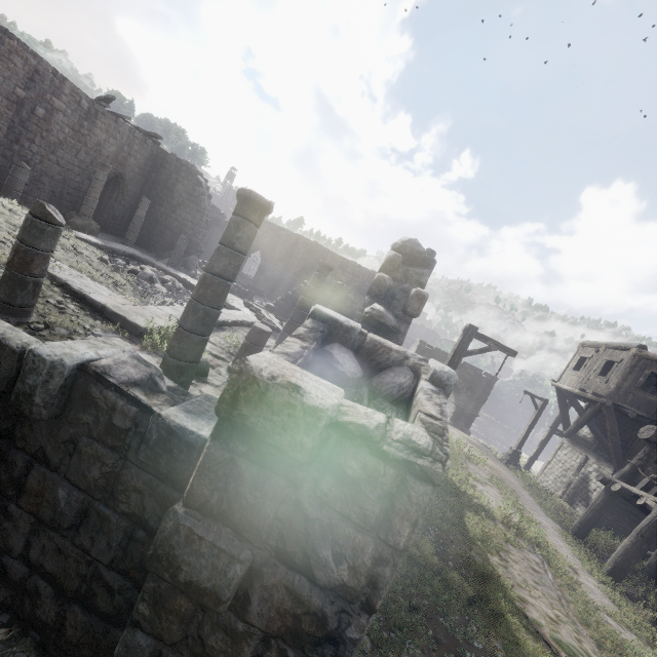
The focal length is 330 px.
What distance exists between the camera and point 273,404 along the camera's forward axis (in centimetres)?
192

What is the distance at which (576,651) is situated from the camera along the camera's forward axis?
571 centimetres

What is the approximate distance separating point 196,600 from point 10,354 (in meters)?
2.25

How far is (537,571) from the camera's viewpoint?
7.78 meters

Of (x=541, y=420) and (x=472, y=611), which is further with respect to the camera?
(x=541, y=420)

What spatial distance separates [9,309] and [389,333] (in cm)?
674

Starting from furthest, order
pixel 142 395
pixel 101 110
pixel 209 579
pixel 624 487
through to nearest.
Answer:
pixel 101 110 → pixel 624 487 → pixel 142 395 → pixel 209 579

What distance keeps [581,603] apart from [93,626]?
9.48 metres

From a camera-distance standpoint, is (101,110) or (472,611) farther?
(101,110)

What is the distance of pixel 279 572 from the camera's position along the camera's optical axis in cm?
198

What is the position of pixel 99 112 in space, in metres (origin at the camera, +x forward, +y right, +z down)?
(18.67, -13.04, -12.28)

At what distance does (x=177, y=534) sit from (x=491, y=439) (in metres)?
61.3

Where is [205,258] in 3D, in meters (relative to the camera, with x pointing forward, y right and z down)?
(33.50, -12.51, -7.17)

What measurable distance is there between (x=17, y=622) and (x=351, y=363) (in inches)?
137

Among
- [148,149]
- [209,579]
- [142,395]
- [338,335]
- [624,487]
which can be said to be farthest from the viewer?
[148,149]

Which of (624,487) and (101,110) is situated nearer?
(624,487)

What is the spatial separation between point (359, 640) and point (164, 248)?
85.5ft

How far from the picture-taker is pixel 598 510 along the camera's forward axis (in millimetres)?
11742

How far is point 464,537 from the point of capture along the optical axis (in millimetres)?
7844

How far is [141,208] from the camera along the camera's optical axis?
2077 centimetres

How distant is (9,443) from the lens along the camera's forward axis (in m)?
2.68

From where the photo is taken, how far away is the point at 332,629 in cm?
194

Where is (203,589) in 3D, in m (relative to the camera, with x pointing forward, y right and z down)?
(2.00, -0.76, 1.59)
